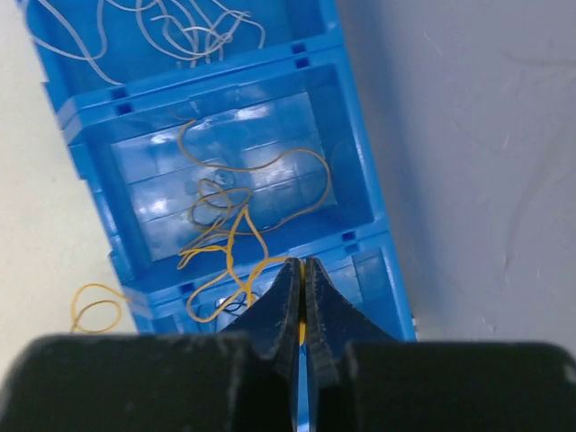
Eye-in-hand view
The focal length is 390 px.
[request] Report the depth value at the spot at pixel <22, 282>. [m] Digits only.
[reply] 0.395
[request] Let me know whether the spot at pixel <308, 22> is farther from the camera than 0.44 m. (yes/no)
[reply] no
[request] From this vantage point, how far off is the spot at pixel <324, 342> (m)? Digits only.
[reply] 0.072
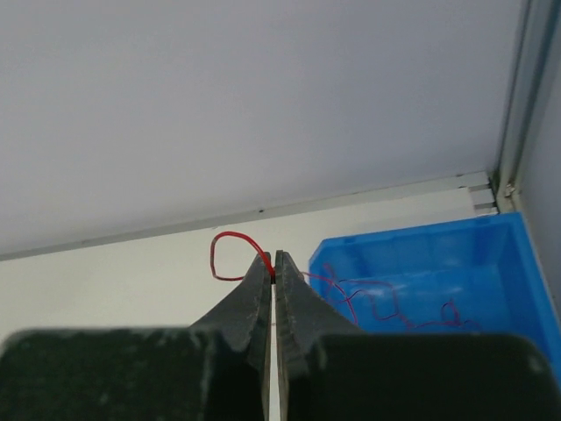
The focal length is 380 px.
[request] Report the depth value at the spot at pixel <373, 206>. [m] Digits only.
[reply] 0.564
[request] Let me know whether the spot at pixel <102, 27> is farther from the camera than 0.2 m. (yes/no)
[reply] yes
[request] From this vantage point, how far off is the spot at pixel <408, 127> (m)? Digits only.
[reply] 0.462
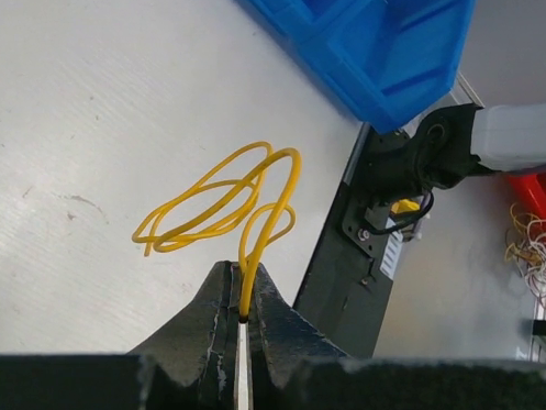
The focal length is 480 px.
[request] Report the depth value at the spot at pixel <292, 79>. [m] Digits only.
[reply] 0.550
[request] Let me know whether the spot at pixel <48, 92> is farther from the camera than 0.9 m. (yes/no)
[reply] no
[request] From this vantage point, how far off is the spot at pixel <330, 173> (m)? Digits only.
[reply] 0.566
